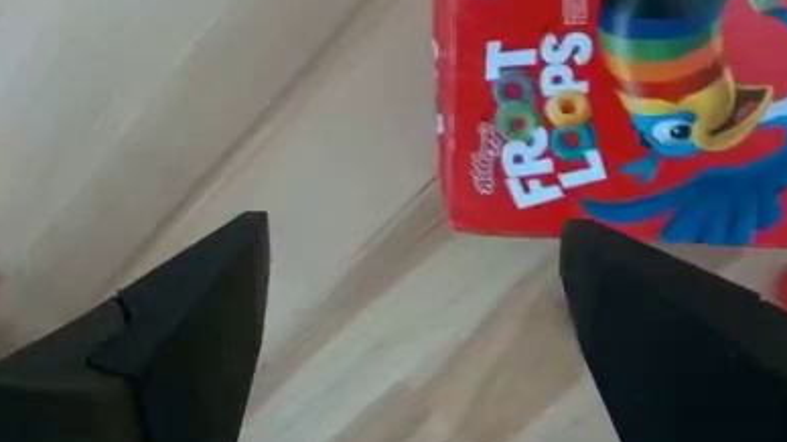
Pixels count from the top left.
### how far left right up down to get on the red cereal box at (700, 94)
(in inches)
2.9 inches to the right; 0.4 inches up

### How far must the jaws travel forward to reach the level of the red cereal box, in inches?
2.2 inches

